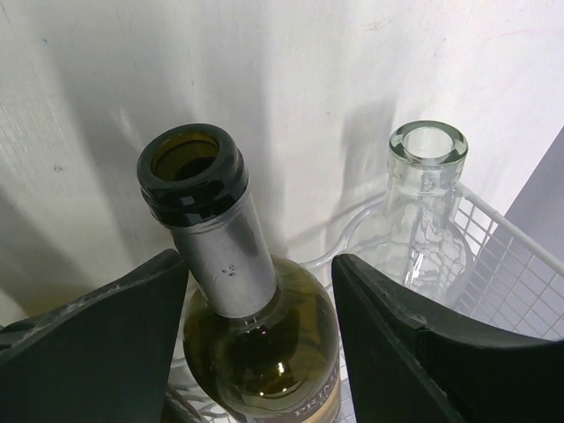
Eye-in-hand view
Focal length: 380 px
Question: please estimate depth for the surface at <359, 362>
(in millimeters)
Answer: ~112 millimeters.

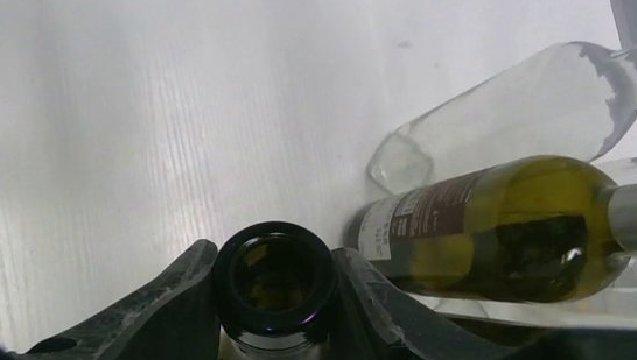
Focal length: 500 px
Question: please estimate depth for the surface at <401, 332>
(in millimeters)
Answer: ~83 millimeters.

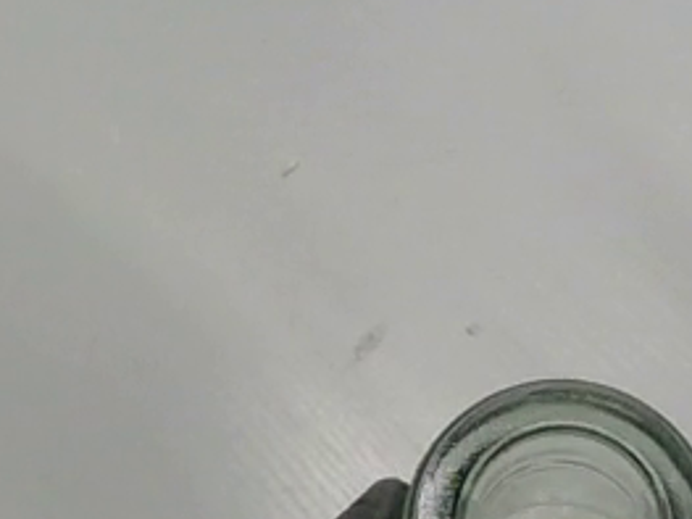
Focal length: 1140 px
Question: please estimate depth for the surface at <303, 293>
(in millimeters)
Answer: ~403 millimeters.

